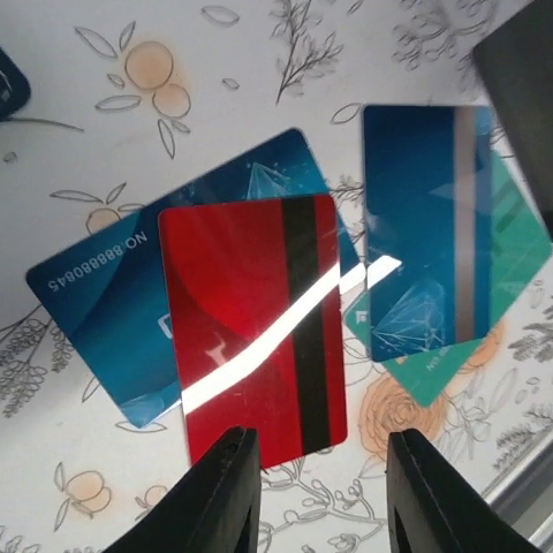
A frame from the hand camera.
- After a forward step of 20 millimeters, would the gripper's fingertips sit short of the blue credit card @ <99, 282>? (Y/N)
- Y
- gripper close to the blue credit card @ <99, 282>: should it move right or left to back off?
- right
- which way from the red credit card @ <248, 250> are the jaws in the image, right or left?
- right
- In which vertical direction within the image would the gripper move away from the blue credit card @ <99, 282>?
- down
